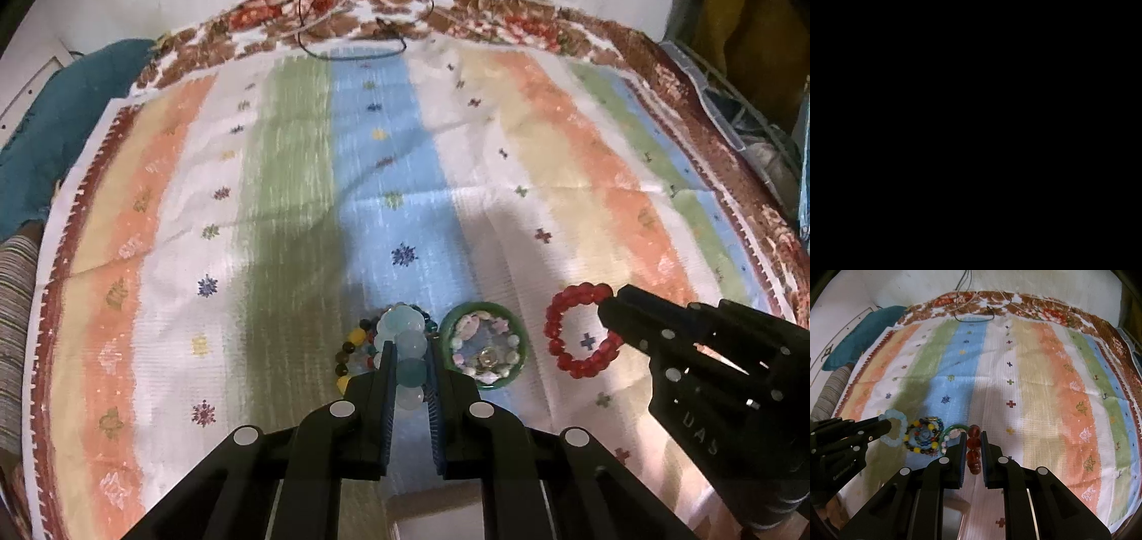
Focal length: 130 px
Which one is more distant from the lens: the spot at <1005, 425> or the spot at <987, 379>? That's the spot at <987, 379>.
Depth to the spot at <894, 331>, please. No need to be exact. Roughly 553 millimetres from the viewpoint.
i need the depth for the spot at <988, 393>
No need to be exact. It's roughly 272 millimetres from the lens.
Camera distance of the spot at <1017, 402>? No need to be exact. The depth is 254 millimetres.
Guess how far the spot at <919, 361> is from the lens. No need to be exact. Depth: 358 millimetres.
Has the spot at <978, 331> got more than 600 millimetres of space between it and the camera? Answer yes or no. No
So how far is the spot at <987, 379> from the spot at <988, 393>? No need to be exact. About 39 millimetres, straight-line.
